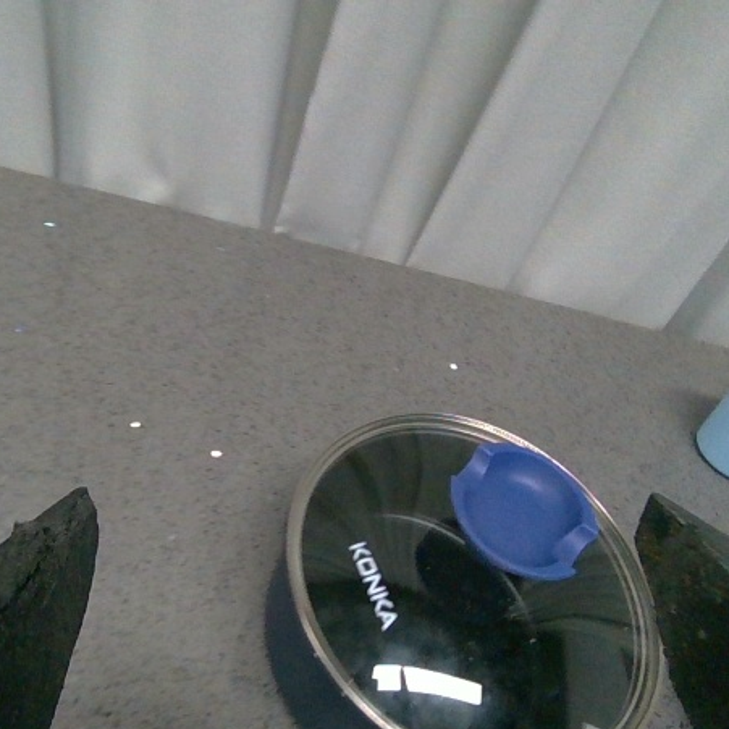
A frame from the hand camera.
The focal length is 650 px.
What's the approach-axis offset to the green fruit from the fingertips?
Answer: I don't see a green fruit.
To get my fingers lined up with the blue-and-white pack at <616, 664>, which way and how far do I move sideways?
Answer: I can't see the blue-and-white pack here.
Point to a knob, then give the depth in centimeters.
Answer: <521, 509>, 25.9 cm
